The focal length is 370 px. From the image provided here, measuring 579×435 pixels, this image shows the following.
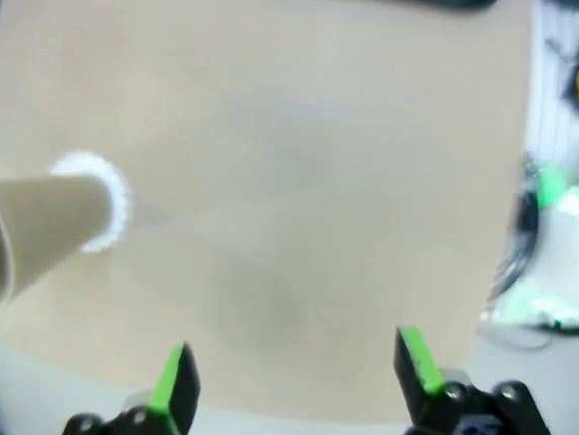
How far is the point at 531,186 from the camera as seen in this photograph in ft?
1.424

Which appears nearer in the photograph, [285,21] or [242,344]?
[285,21]

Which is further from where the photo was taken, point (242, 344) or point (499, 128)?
point (242, 344)

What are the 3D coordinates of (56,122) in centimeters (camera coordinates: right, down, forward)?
(-23.2, -9.5, 31.1)

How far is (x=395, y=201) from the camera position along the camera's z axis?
1.047 feet

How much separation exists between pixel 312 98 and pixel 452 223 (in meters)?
0.170

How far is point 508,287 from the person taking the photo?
1.440 ft

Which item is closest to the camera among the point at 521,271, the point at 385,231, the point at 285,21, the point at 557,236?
the point at 285,21

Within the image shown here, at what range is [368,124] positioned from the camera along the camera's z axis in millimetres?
306

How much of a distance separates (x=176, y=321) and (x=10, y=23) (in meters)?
0.385

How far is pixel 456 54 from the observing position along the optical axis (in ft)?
0.948

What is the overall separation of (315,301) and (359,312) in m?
0.044

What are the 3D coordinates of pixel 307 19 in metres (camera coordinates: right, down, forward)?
(0.017, -0.170, 0.289)

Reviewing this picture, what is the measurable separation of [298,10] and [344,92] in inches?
3.31

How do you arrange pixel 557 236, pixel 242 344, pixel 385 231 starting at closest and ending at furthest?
pixel 385 231, pixel 242 344, pixel 557 236

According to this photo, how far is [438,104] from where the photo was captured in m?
0.300

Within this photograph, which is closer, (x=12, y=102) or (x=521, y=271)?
(x=12, y=102)

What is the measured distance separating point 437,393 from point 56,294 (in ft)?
1.292

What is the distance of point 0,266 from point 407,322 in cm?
36.5

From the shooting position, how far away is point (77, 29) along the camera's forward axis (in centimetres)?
29.2

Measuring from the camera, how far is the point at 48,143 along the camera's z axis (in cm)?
31.5

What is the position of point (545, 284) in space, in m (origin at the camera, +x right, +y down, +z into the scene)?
(0.348, 0.090, 0.411)

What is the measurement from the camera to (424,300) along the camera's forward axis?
13.28 inches
